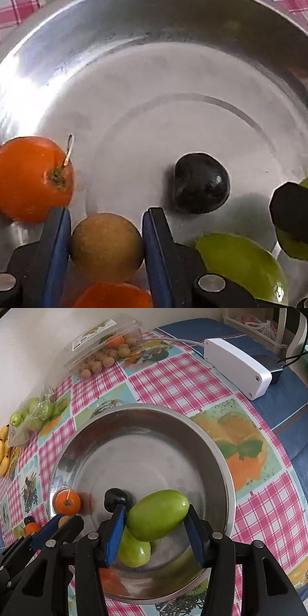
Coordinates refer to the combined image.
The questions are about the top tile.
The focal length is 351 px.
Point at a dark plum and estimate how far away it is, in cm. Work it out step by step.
Location: (200, 183)
Edges: (196, 215), (203, 153)
Apparent span = √((203 − 196)² + (215 − 153)²) = 62 px
Physical span ≈ 2.9 cm
Distance = focal length × physical span ÷ apparent span = 351 × 2.9 ÷ 62 = 16.4 cm
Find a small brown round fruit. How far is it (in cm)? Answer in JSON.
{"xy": [106, 246], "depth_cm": 10.6}
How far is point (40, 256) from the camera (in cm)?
8.7
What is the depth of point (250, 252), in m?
0.135
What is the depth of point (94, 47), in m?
0.181
